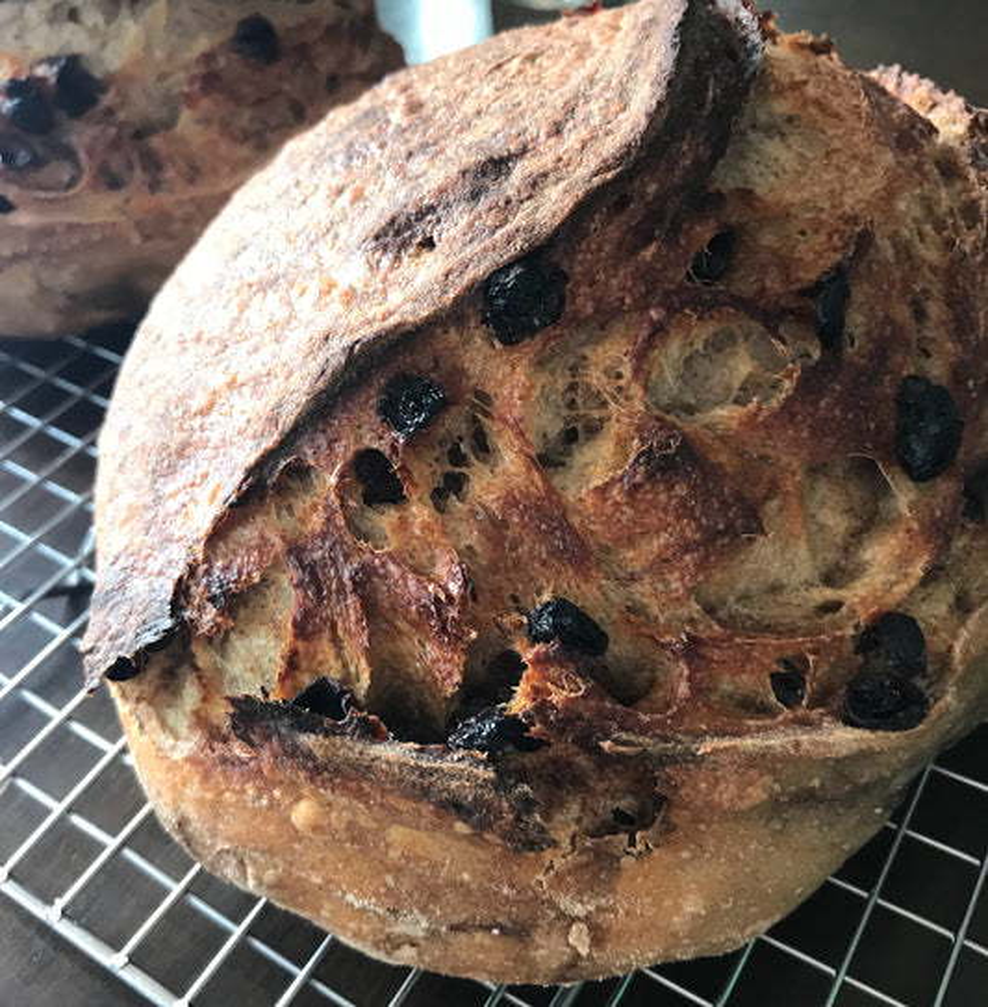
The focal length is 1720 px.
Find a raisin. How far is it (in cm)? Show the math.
Location: (925, 429)
Edge pixels: (924, 379), (927, 481)
Apparent size = √((927 − 924)² + (481 − 379)²) = 102 px
Actual size ≈ 1.6 cm
Depth = focal length × actual size ÷ apparent size = 1720 × 1.6 ÷ 102 = 27.0 cm
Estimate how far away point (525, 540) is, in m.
0.27
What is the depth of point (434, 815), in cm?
27.3
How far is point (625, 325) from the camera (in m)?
0.27
